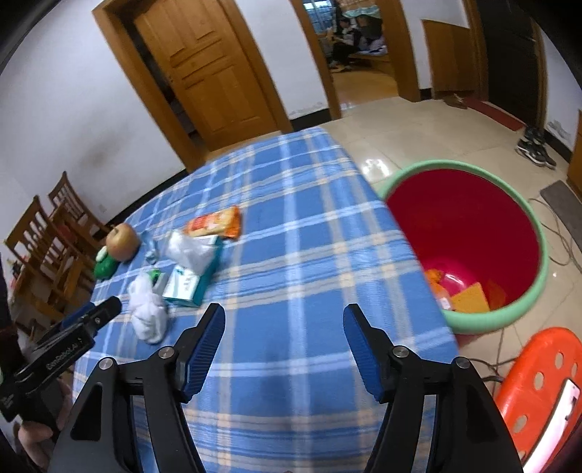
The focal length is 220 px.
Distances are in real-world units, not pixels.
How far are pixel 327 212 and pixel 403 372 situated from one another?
0.20 meters

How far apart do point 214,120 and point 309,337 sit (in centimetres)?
220.8

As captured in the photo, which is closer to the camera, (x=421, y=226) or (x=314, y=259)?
(x=314, y=259)

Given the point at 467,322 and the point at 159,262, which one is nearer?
the point at 467,322

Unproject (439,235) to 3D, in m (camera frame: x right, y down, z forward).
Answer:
(0.281, -0.025, 0.341)

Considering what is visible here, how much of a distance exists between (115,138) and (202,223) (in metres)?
1.95

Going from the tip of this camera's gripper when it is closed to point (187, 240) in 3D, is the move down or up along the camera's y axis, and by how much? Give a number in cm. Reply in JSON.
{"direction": "up", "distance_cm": 4.6}

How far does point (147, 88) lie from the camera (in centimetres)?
116.0

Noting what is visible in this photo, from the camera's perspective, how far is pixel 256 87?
1.52 meters

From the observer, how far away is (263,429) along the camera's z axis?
13.3cm

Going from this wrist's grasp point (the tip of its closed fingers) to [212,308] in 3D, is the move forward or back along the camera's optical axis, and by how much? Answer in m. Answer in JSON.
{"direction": "back", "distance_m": 0.022}

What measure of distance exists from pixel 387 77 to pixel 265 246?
137.23 inches

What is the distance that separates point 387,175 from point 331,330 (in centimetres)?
112.8

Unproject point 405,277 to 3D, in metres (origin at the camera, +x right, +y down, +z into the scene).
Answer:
(0.101, 0.024, 0.172)

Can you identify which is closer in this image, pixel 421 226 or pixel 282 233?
pixel 282 233

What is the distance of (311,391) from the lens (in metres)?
0.14

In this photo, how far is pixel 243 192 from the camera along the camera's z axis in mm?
332

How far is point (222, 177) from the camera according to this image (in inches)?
15.27

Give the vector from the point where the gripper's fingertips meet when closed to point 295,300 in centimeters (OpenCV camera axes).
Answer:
(0.8, 0.9, 6.7)

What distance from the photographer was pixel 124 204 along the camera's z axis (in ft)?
6.05

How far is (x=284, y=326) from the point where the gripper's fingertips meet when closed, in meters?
0.06

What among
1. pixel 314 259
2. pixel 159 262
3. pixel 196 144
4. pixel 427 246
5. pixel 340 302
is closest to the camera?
pixel 340 302

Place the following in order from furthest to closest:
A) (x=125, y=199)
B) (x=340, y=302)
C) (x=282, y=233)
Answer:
(x=125, y=199) > (x=282, y=233) > (x=340, y=302)

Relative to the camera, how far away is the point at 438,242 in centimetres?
35.3

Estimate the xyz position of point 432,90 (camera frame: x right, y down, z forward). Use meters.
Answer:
(1.444, -1.570, 1.437)

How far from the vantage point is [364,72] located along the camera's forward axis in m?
2.70

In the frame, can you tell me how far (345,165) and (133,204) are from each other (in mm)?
2301
